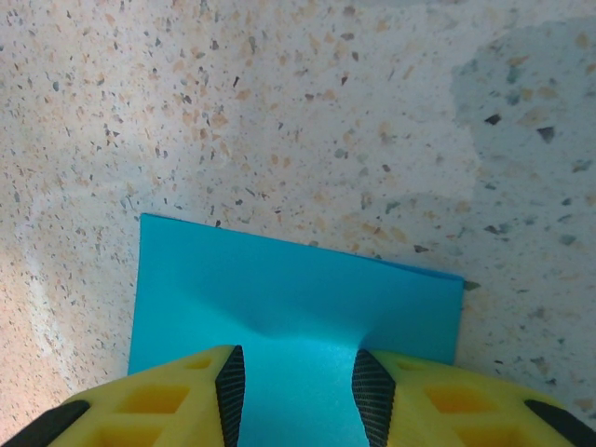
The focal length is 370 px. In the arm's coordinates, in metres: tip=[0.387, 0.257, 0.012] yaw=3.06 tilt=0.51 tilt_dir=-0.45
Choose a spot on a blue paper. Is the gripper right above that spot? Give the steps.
Blue paper: at (301, 306)
Spot straight below the gripper: (313, 351)
Offset right in the picture: about -0.004 m
Offset up in the picture: about 0.012 m
Picture right, in the arm's axes = (cos(yaw), sin(yaw)) = (cos(3.06), sin(3.06)) = (-0.997, 0.082)
Picture up, in the arm's axes = (-sin(yaw), cos(yaw)) = (-0.082, -0.997)
Move = offset right * picture right + offset up * picture up = -0.004 * (-0.997, 0.082) + 0.012 * (-0.082, -0.997) = (0.003, -0.012) m
Target = tip + move = (0.387, 0.257) + (0.003, -0.012) = (0.390, 0.245) m
Length of the move = sqrt(0.003^2 + (-0.012)^2) = 0.012 m
Lined up (within 0.02 m)? 0.012 < 0.02, so yes
